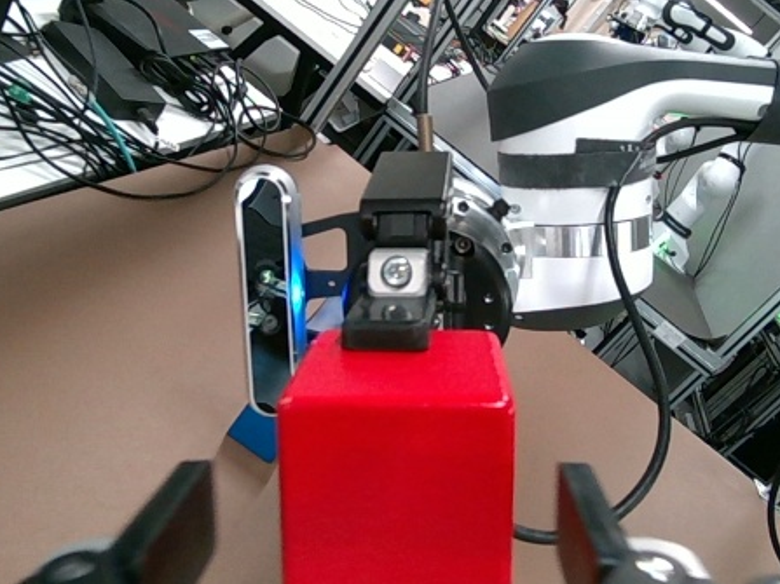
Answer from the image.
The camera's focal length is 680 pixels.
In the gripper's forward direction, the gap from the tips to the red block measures 3.0 cm.
